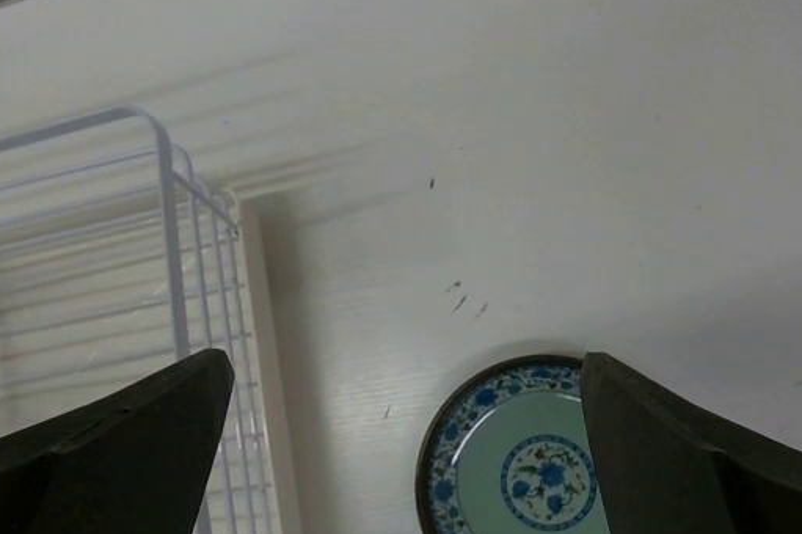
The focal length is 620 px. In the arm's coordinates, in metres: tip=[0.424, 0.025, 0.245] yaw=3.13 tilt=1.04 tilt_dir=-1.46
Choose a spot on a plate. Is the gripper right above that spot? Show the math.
Plate: pixel (509, 495)
Spot straight below the gripper: (494, 379)
Gap right in the picture ≈ 0.007 m
Gap up in the picture ≈ -0.067 m
Picture right, in the arm's axes = (cos(yaw), sin(yaw)) = (cos(3.13), sin(3.13)) = (-1.000, 0.012)
Picture up, in the arm's axes = (-sin(yaw), cos(yaw)) = (-0.012, -1.000)
Move = gap right × picture right + gap up × picture up = 0.007 × (-1.000, 0.012) + (-0.067) × (-0.012, -1.000) = (-0.006, 0.067) m
Goal = tip + move = (0.424, 0.025) + (-0.006, 0.067) = (0.418, 0.092) m
Length of the move = √((-0.006)² + 0.067²) = 0.067 m
Lined up (within 0.02 m)? 0.067 ≥ 0.02, so no
